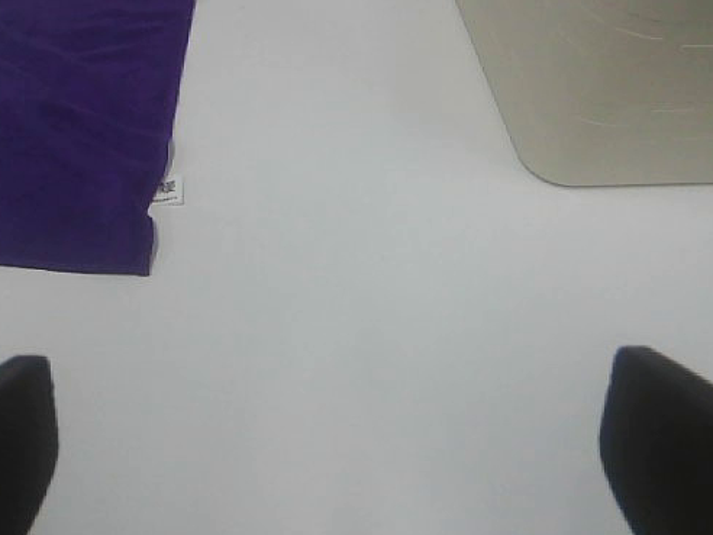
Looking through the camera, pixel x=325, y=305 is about 0.416 m away.
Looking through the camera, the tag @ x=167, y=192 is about 0.449 m away.
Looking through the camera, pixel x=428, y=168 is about 0.482 m away.
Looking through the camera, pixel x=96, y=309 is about 0.405 m away.
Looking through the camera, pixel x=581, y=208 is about 0.476 m away.
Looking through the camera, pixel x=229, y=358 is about 0.394 m away.
